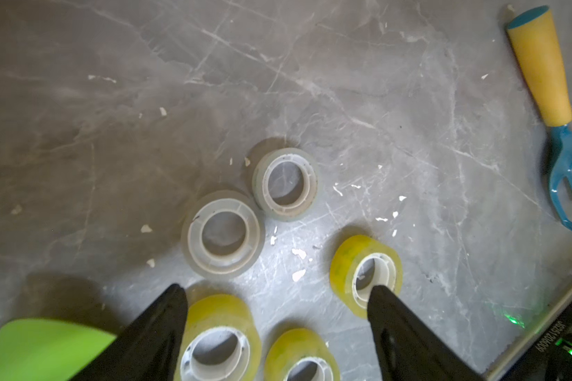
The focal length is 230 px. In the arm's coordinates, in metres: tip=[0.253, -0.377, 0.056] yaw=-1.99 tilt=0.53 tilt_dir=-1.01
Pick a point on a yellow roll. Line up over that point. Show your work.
Yellow roll: at (359, 250)
Going straight down, the gripper lands at: (249, 254)
Error right in the image ≈ 0.071 m
Error up in the image ≈ -0.003 m
Image right, in the arm's axes = (cos(yaw), sin(yaw)) = (cos(-1.99), sin(-1.99)) = (-0.407, -0.913)
Image up, in the arm's axes = (-sin(yaw), cos(yaw)) = (0.913, -0.407)
Move = error right · image right + error up · image up = 0.071 · (-0.407, -0.913) + (-0.003) · (0.913, -0.407) = (-0.032, -0.064) m
Target = tip + move = (0.253, -0.377) + (-0.032, -0.064) = (0.221, -0.441) m
Length of the move = √((-0.032)² + (-0.064)²) = 0.072 m
Lined up before moving (within 0.02 m)? 0.072 ≥ 0.02, so no
